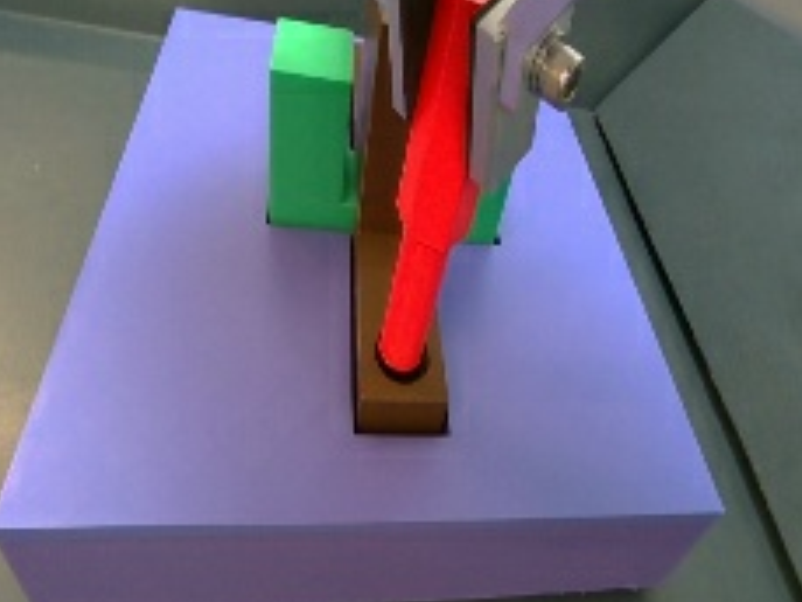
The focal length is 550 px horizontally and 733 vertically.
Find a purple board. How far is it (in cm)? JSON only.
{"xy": [187, 446], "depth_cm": 16.8}
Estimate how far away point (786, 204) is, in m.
0.311
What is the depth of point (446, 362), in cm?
20.8
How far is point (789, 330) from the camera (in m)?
0.283
